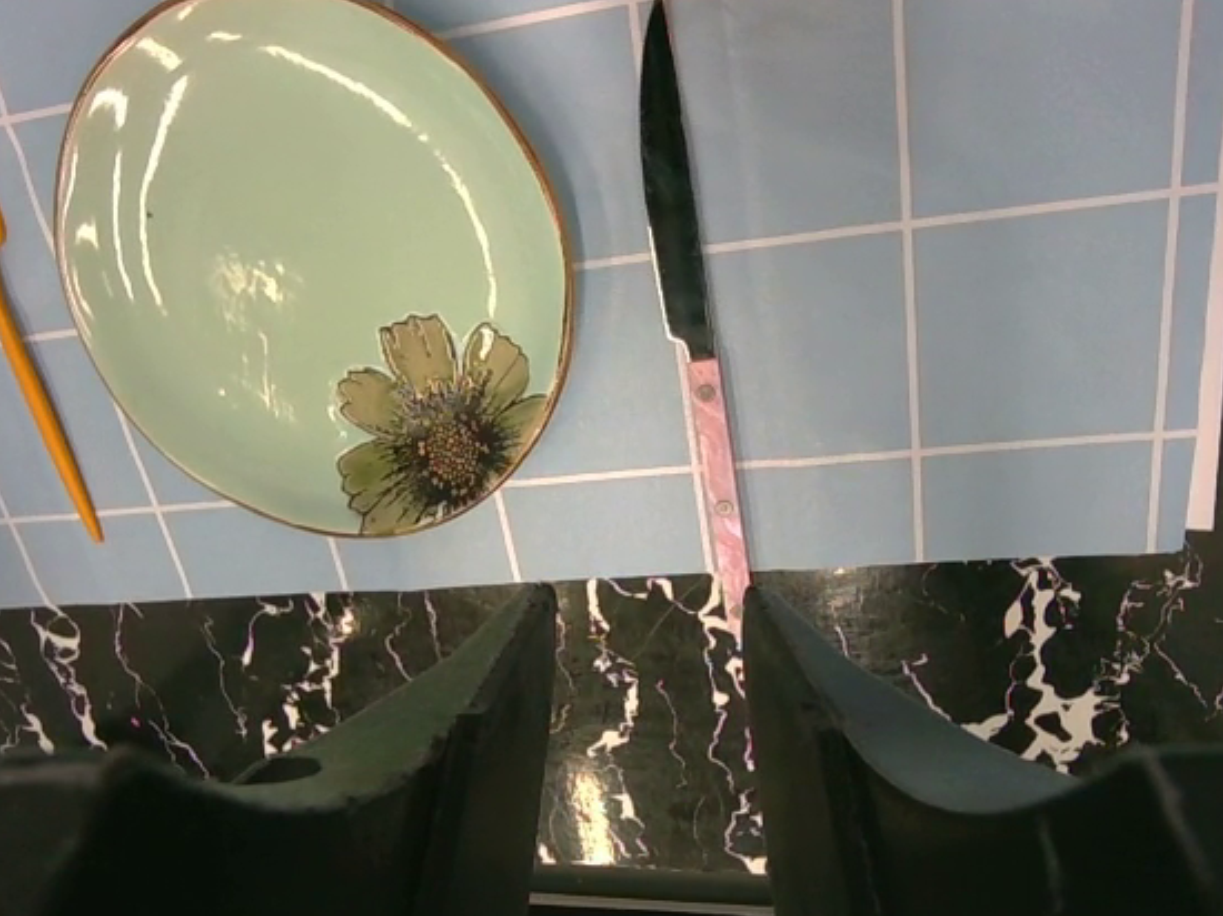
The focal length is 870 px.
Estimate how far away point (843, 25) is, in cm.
27.2
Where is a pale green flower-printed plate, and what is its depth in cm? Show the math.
Location: (307, 236)
Endpoints: (107, 54), (516, 463)
Span in the image = sqrt((516 - 107)^2 + (463 - 54)^2) = 578 px
True span: about 19.6 cm
Depth = focal length * true span / span in the image = 870 * 19.6 / 578 = 29.5 cm
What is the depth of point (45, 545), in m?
0.411
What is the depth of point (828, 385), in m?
0.318
